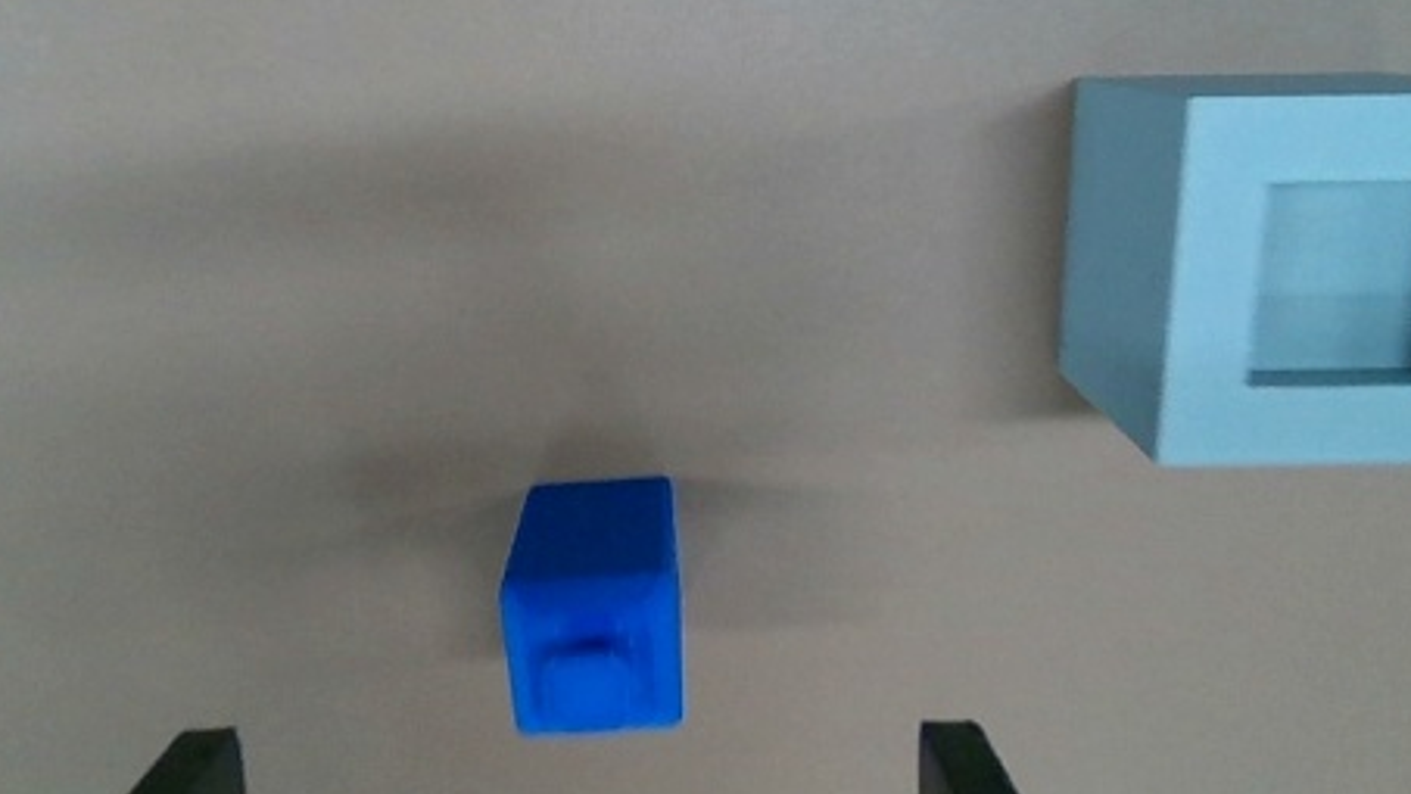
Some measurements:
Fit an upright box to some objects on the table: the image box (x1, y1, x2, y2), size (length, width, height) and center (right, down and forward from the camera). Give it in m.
- blue block: [501, 476, 685, 735], [0.047, 0.045, 0.081], [-0.031, 0.056, 0.350] m

